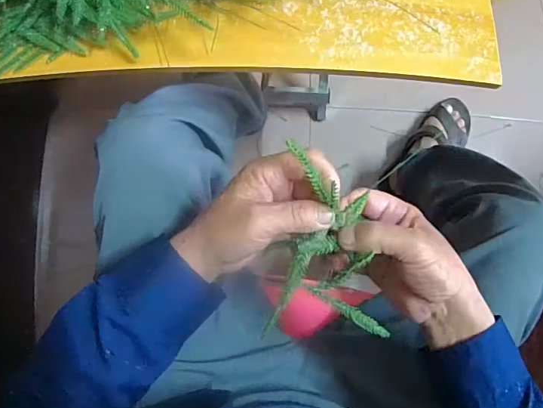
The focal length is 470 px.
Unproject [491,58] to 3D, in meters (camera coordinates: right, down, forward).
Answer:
(0.232, -0.152, 0.432)

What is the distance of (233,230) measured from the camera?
33.5 cm

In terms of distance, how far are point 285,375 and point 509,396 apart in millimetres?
254

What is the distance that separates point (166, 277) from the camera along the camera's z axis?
0.369m

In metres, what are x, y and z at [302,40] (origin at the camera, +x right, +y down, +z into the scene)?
(0.032, -0.163, 0.444)

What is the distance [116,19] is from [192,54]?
8.6 cm

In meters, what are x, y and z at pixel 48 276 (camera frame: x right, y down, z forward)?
(-0.512, 0.166, 0.978)

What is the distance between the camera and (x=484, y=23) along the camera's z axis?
43.9cm

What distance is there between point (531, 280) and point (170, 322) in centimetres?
36.2

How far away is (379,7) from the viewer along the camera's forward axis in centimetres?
44.5

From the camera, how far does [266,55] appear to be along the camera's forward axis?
1.455 feet

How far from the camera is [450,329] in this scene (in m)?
0.340

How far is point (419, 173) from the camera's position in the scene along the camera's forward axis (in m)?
0.740

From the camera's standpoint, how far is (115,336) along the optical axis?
13.57 inches

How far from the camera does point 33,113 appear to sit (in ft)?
3.128
